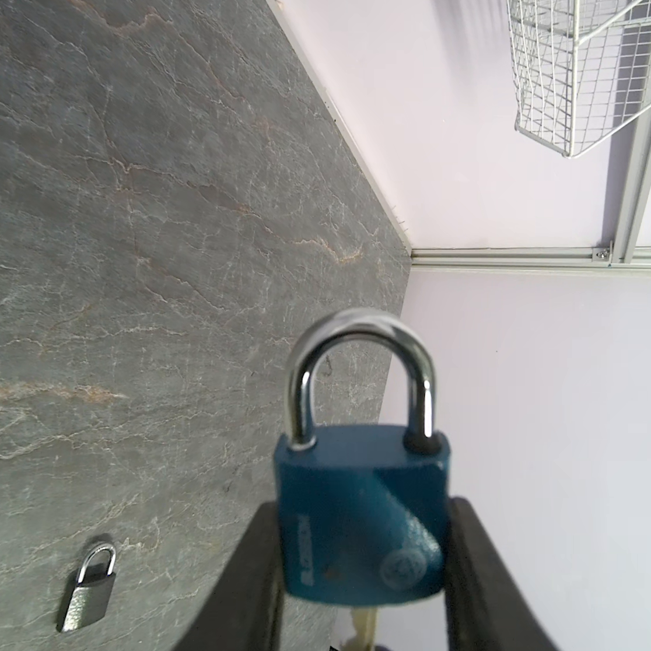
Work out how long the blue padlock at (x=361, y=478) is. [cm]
6.0 centimeters
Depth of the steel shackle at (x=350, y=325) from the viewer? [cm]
7.7 centimeters
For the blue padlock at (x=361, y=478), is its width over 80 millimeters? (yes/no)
no
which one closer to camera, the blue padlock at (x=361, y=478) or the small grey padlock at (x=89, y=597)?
the blue padlock
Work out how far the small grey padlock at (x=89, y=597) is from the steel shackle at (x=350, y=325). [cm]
34.9 centimeters
